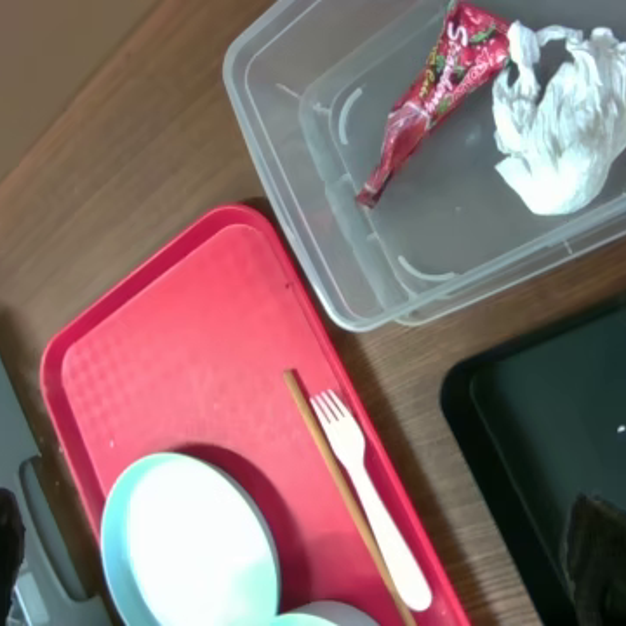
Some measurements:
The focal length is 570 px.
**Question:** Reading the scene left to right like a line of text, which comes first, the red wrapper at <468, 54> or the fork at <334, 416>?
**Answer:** The fork

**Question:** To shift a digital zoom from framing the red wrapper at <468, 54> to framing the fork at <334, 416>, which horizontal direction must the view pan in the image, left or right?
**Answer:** Left

